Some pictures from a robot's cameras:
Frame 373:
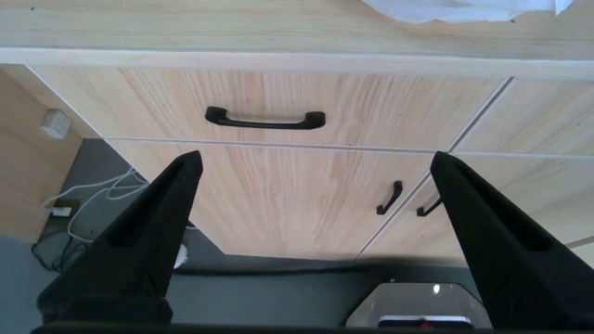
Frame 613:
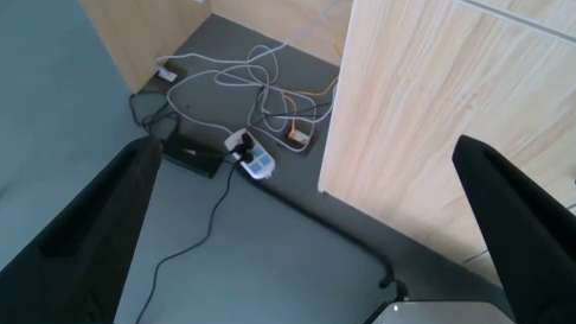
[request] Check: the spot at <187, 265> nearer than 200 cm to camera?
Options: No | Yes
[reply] Yes
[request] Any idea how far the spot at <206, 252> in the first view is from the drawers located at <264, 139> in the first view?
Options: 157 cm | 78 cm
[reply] 78 cm
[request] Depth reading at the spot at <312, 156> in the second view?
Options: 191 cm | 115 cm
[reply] 115 cm
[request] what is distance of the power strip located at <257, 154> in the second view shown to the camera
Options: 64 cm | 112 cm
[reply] 112 cm
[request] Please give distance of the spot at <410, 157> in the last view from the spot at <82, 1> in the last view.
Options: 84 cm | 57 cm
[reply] 84 cm
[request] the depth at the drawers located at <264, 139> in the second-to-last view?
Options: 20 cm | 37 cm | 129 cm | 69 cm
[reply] 37 cm
